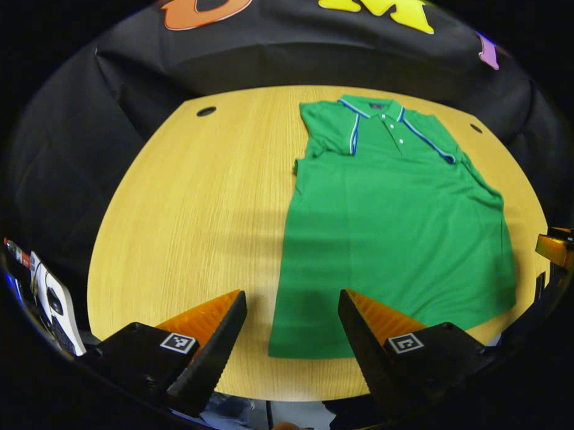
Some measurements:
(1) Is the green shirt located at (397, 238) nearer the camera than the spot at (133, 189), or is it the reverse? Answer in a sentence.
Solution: Of the green shirt located at (397, 238) and the spot at (133, 189), the lower depth value goes to the green shirt located at (397, 238).
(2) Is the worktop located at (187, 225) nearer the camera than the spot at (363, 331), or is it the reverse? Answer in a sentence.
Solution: Of the worktop located at (187, 225) and the spot at (363, 331), the lower depth value goes to the spot at (363, 331).
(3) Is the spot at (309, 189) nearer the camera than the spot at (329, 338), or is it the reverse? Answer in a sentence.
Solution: Of the spot at (309, 189) and the spot at (329, 338), the lower depth value goes to the spot at (329, 338).
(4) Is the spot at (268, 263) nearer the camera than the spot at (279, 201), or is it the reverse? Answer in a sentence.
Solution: Of the spot at (268, 263) and the spot at (279, 201), the lower depth value goes to the spot at (268, 263).
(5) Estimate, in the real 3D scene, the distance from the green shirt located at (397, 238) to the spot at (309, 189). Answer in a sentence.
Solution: distance from the green shirt located at (397, 238) to the spot at (309, 189) is roughly 0.133 m
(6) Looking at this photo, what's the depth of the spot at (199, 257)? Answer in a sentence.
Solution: Judging by eye, the spot at (199, 257) is 0.216 m from the camera.
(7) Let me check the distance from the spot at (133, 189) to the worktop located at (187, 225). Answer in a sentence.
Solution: The estimated distance from the worktop located at (187, 225) to the spot at (133, 189) is 0.184 m.
